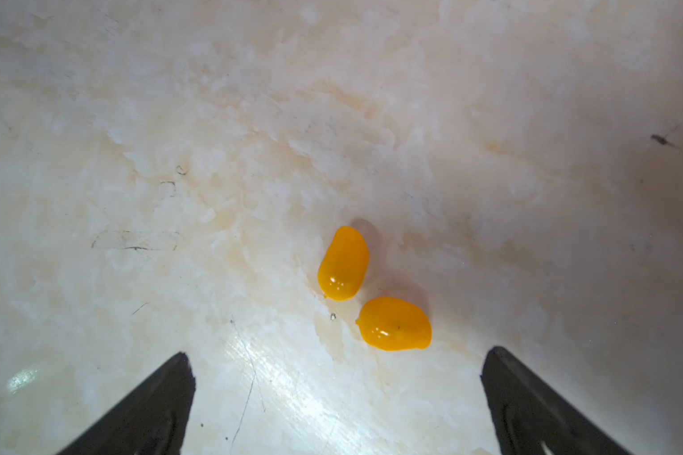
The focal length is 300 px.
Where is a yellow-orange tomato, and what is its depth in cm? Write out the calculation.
Location: (393, 322)
Endpoints: (358, 325), (429, 320)
Size in pixels = √((429 - 358)² + (325 - 320)²) = 71 px
Actual size ≈ 3.8 cm
Distance from the camera = focal length · actual size / size in pixels = 300 · 3.8 / 71 = 16.1 cm
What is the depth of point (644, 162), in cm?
17.0
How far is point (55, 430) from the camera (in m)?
0.200
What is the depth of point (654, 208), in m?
0.166
